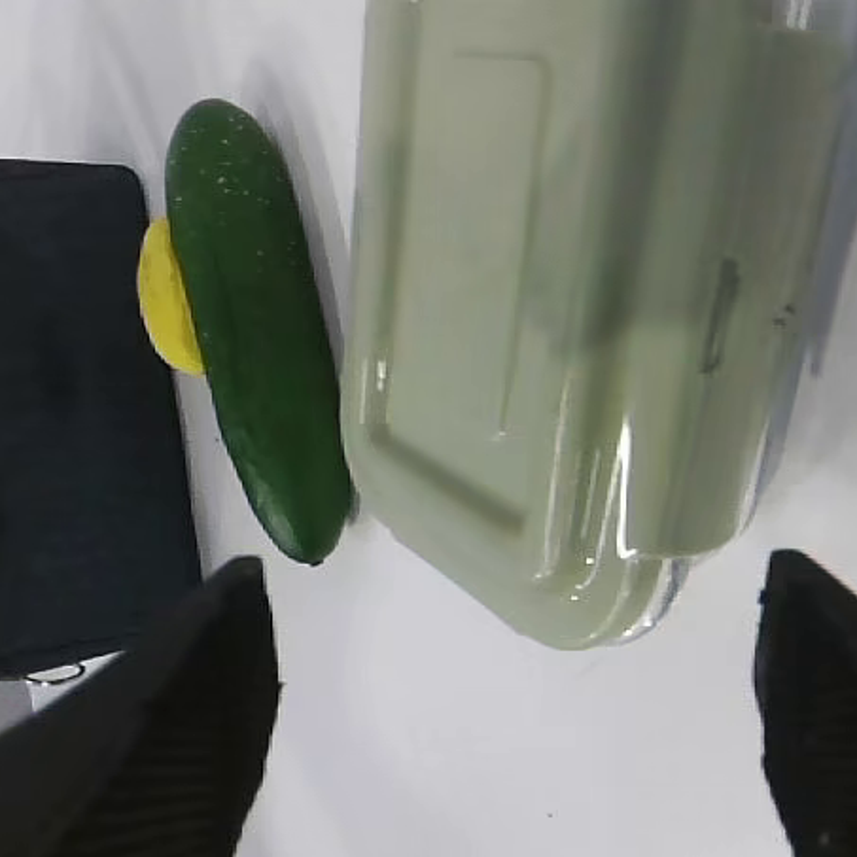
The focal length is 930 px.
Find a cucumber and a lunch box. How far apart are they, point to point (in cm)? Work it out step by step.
Cucumber: at (254, 349), depth: about 31.9 cm
Lunch box: at (572, 305), depth: about 15.6 cm
Offset in the image plane: about 10.0 cm
Depth offset = 31.9 - 15.6 = 16.3 cm
Total distance = sqrt(offset in the image plane^2 + depth offset^2) = sqrt(10.0^2 + 16.3^2) = 19.1 cm
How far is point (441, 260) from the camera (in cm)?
18.4
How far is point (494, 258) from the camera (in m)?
0.171
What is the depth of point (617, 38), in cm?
13.9
